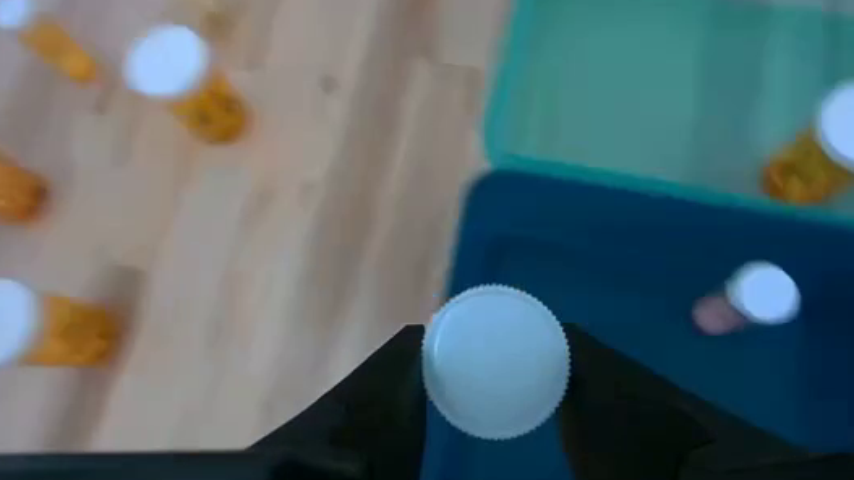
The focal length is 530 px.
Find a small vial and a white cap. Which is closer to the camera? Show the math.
Small vial: pixel (759, 300), depth ≈ 23.1 cm
White cap: pixel (495, 349), depth ≈ 8.7 cm
Compare the depths: 8.7 < 23.1
Answer: white cap
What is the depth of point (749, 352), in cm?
28.5
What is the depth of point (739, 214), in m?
0.25
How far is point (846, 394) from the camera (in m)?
0.28
